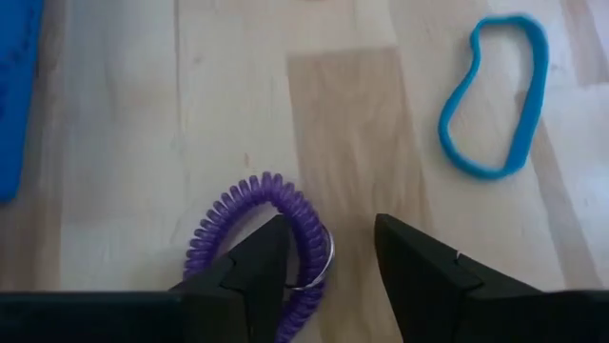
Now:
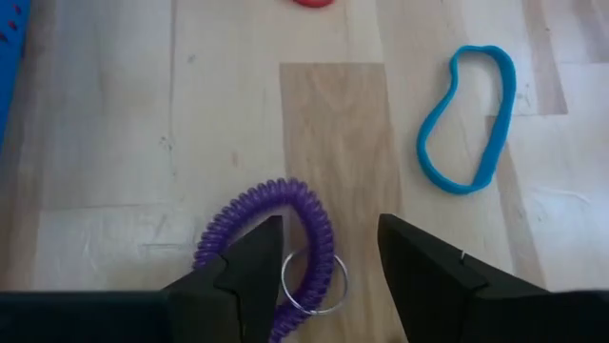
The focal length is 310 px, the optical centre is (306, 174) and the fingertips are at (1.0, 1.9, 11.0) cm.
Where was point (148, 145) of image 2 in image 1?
[159, 149]
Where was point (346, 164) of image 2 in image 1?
[363, 156]
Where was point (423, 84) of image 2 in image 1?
[443, 64]
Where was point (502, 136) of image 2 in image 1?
[536, 113]
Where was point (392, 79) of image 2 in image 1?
[408, 62]
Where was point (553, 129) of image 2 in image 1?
[596, 100]
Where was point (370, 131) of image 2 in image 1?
[387, 120]
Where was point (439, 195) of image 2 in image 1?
[468, 182]
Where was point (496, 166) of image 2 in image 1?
[530, 146]
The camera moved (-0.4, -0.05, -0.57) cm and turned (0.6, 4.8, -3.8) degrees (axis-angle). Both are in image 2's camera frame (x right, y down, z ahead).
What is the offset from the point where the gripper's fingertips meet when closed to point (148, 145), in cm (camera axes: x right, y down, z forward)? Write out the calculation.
Match in image 1: (159, 149)
Lens distortion: small
Corrected for the turn = (159, 149) rotated by (-0.6, -4.8, 3.8) degrees = (128, 140)
Parallax in x = 128 − 148 = -20 px
Pixels from centre = 128 − 306 = -178 px
Depth = (focal length × move right − pixels from centre × move ahead) / parallax = (310 × (-0.4) − (-178) × (-0.57)) / (-20) = (-124 − 101.46) / (-20) = -225.46 / (-20) = 11.3 cm
Right of the camera = (x − centre x) × depth / focal length = (148 − 306) × 11.3 / 310 = -5.8 cm
Down from the camera = (y − centre y) × depth / focal length = (145 − 174) × 11.3 / 310 = -1.1 cm
From the fingertips = (right, down, depth) − fingertips = (-5.8, -1.1, 11.3) − (1.0, 1.9, 11.0) = (-6.8, -3.0, 0.3) cm
Is that point where the fingertips would close? no
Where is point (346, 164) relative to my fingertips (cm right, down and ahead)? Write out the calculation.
Match in image 1: (363, 156)
Lens distortion: small
Corrected for the turn = (363, 156) rotated by (-0.6, -4.8, 3.8) degrees = (337, 162)
Parallax in x = 337 − 346 = -9 px, too small to triangulate
Depth by eye ≈ 12.4 cm
Right of the camera = (x − centre x) × depth / focal length = (346 − 306) × 12.4 / 310 = 1.6 cm
Down from the camera = (y − centre y) × depth / focal length = (164 − 174) × 12.4 / 310 = -0.4 cm
From the fingertips = (right, down, depth) − fingertips = (1.6, -0.4, 12.4) − (1.0, 1.9, 11.0) = (0.6, -2.3, 1.4) cm
Is that point where the fingertips would close? no
